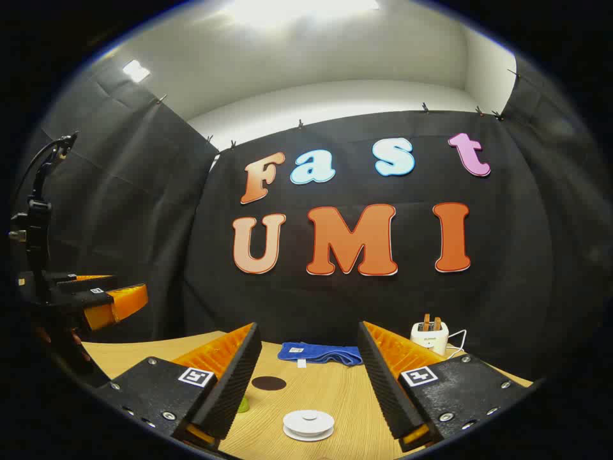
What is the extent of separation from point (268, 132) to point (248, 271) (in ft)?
3.90

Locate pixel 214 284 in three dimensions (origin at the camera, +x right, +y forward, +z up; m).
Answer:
(-0.467, 0.922, -0.310)

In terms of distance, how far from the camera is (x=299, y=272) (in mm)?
806

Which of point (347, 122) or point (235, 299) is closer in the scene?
point (235, 299)

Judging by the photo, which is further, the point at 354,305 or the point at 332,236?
the point at 332,236

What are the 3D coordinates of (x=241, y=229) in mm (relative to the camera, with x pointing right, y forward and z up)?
(-327, 995, 7)

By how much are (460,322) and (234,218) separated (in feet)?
3.85

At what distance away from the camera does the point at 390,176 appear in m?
0.81

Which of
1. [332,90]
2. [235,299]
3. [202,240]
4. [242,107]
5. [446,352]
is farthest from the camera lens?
[242,107]

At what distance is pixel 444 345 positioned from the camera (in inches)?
14.43

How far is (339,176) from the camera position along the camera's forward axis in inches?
35.91

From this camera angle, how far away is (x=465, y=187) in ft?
2.06

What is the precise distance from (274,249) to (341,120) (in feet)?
3.22

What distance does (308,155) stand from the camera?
1.05m

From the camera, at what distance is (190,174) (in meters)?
1.22

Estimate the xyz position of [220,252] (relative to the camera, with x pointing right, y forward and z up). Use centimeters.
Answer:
(-44.4, 98.3, -12.7)

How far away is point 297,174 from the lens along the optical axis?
1.02 metres

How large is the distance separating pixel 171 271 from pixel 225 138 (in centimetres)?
143.9

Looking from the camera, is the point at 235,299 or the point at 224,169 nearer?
the point at 235,299

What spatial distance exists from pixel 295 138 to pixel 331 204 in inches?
24.73

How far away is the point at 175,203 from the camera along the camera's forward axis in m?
1.04

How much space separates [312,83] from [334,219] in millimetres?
2142

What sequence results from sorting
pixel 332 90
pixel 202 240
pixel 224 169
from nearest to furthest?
1. pixel 202 240
2. pixel 224 169
3. pixel 332 90
